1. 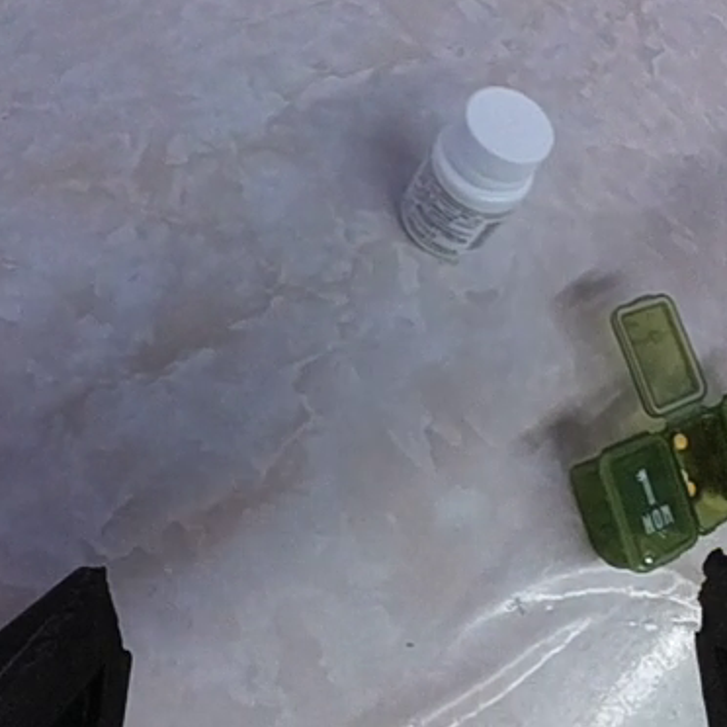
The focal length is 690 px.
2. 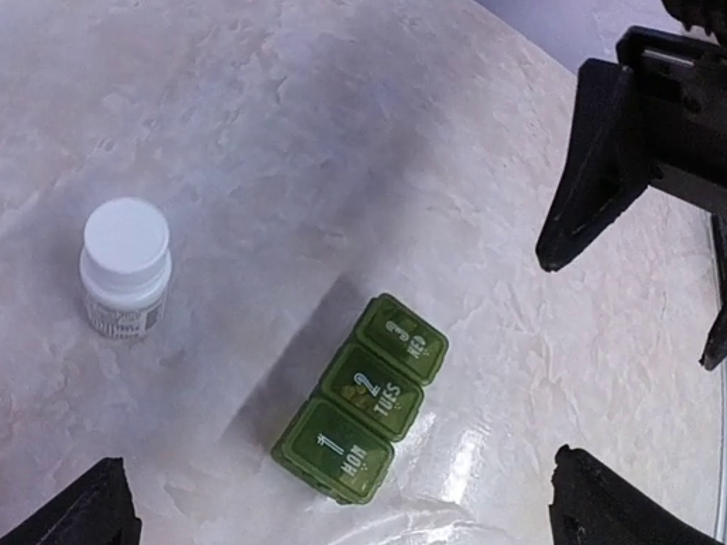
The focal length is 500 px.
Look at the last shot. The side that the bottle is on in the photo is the left.
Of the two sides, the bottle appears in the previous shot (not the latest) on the right.
